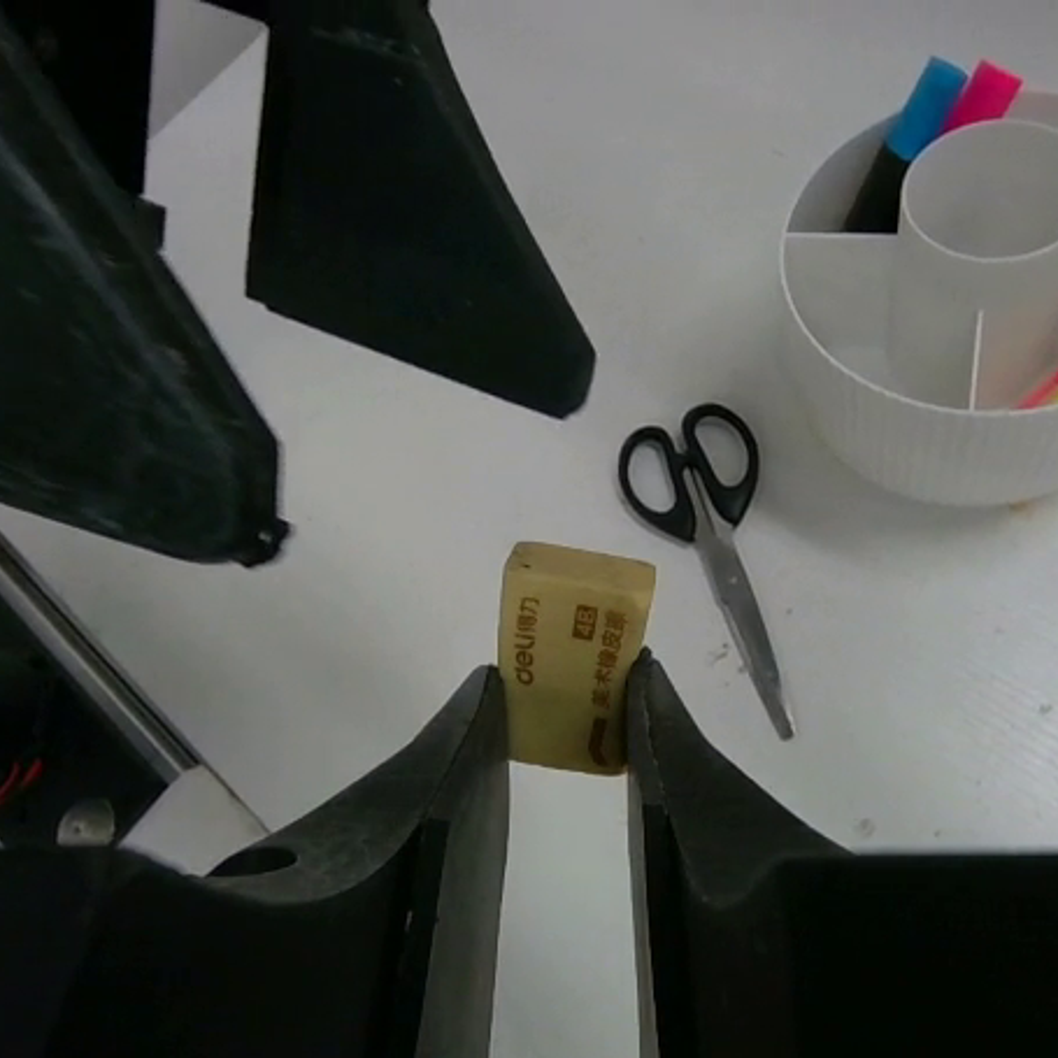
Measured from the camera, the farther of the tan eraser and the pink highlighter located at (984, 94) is the pink highlighter.
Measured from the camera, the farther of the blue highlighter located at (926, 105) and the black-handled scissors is the black-handled scissors.
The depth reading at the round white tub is 31 cm.
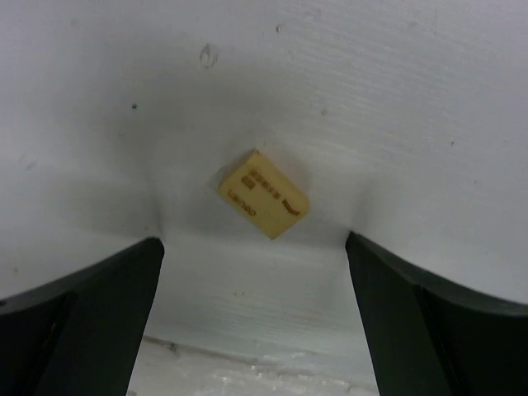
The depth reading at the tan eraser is 13 cm.
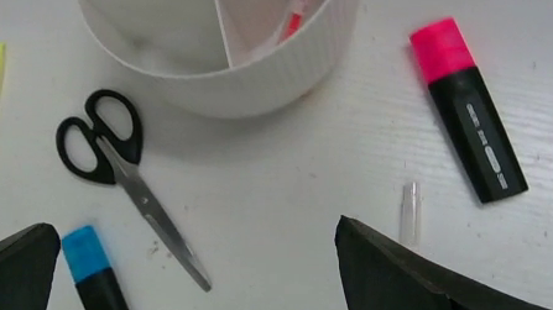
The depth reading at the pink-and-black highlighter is 26 cm.
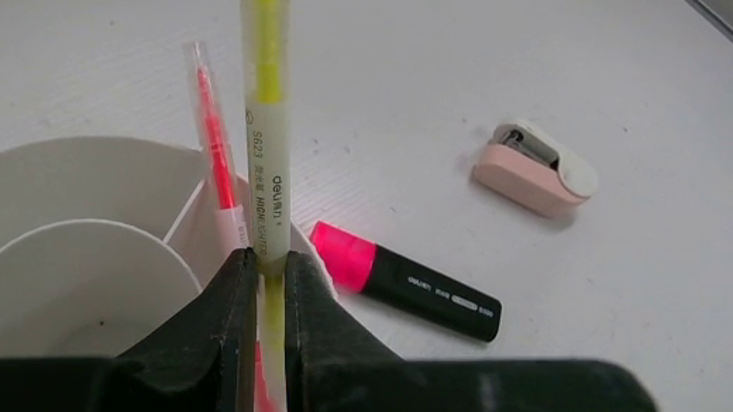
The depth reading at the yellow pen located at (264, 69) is 11 cm.
